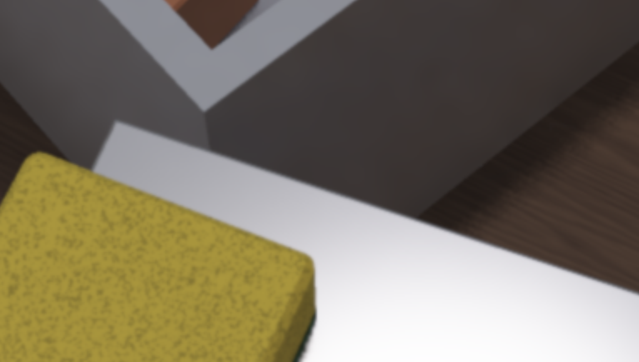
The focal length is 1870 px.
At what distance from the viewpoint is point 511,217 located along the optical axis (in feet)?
2.070

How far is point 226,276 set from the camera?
0.401m

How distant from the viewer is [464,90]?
57.4 cm

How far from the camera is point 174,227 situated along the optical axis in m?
0.406

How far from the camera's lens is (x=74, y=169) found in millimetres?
413

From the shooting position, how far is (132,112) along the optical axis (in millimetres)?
520

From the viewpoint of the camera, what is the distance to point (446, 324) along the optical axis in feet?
1.408

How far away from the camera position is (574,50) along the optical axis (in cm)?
61.9

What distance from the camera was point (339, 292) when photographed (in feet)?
1.420
